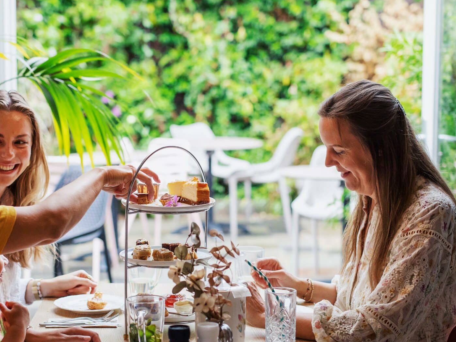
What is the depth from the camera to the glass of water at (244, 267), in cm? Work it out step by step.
Edges: (241, 245), (241, 279)
Real size parallel to the image plane ~ 9.9 cm
Size in pixels = 279 - 245 = 34 px
Focal length ~ 640 px
Depth = focal length * real size / size in pixels = 640 * 9.9 / 34 = 186.4 cm
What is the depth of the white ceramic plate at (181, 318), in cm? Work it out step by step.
Edges: (164, 317), (195, 317)
Real size parallel to the image plane ~ 8.9 cm
Size in pixels = 195 - 164 = 31 px
Depth = focal length * real size / size in pixels = 640 * 8.9 / 31 = 183.7 cm
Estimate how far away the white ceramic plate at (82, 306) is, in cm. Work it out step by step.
Edges: (54, 303), (124, 303)
Real size parallel to the image plane ~ 22.0 cm
Size in pixels = 124 - 54 = 70 px
Depth = focal length * real size / size in pixels = 640 * 22.0 / 70 = 201.1 cm
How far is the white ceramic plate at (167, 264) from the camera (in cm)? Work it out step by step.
Edges: (119, 256), (209, 259)
Real size parallel to the image plane ~ 24.2 cm
Size in pixels = sqrt((209 - 119)**2 + (259 - 256)**2) = 90 px
Depth = focal length * real size / size in pixels = 640 * 24.2 / 90 = 172.1 cm
